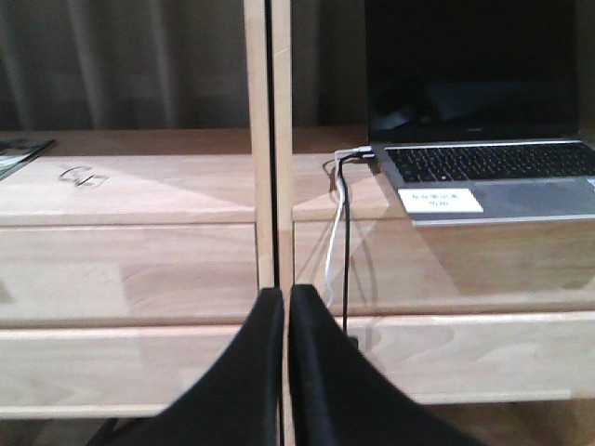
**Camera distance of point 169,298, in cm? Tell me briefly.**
The estimated depth of point 169,298 from the camera is 58.5 cm.

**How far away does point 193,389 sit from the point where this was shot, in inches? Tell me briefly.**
The estimated depth of point 193,389 from the camera is 2.9 in.

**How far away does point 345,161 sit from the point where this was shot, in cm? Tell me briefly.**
The distance from the camera to point 345,161 is 64.7 cm.

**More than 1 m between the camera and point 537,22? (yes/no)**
No.

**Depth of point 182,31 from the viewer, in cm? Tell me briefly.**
Point 182,31 is at a depth of 81.4 cm.

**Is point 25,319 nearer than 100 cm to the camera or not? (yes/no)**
Yes.

